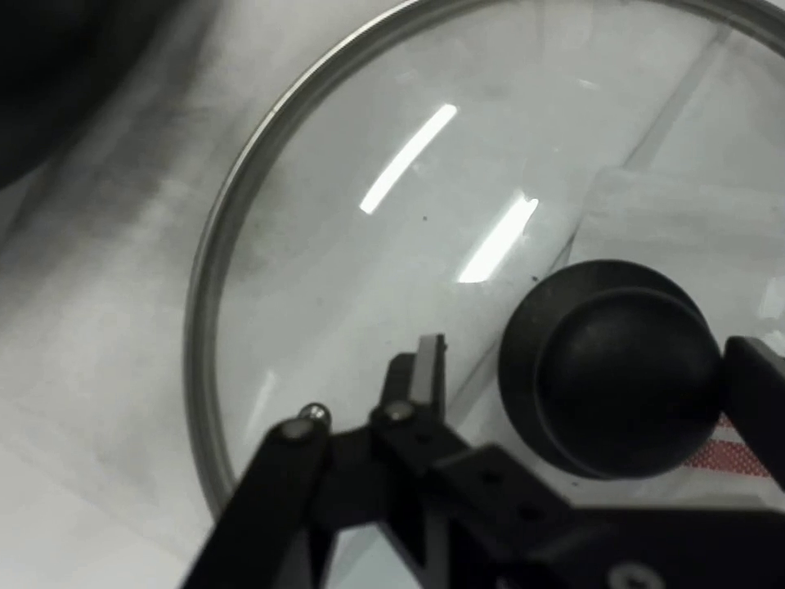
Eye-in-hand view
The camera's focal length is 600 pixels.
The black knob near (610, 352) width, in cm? 5.7 cm
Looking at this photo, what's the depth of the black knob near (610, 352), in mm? 149 mm
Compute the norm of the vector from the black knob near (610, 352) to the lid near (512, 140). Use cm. 8.6 cm
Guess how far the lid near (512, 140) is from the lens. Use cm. 19.9 cm
